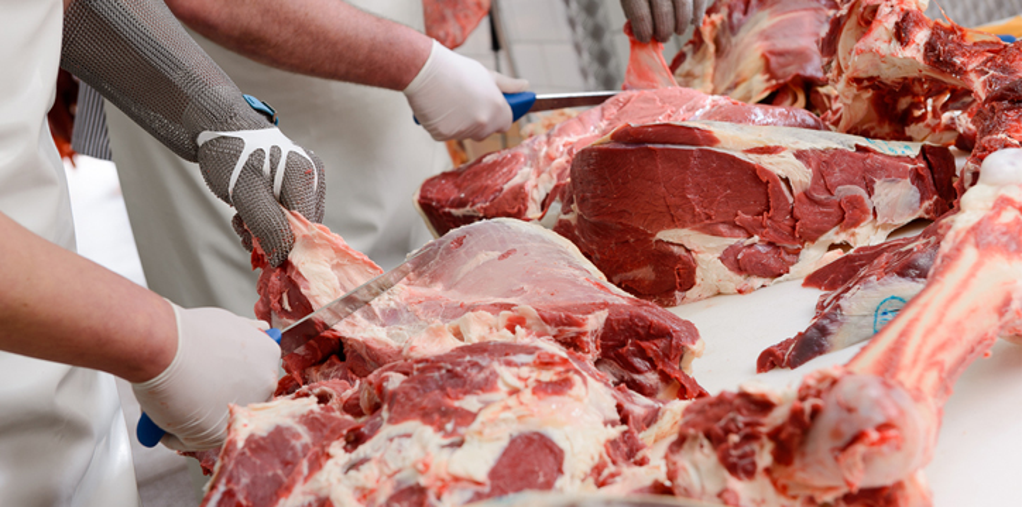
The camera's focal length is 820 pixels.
The camera sees the raw beef at pixel column 482, row 308 at a depth of 0.604 metres.
The knife at pixel column 311, row 325 appears at a camera distance of 0.620 metres.
In camera coordinates, the spot at pixel column 34, row 194 has a depth of 0.634 metres.
The photo places the spot at pixel column 881, row 353 at a depth of 0.404 metres.
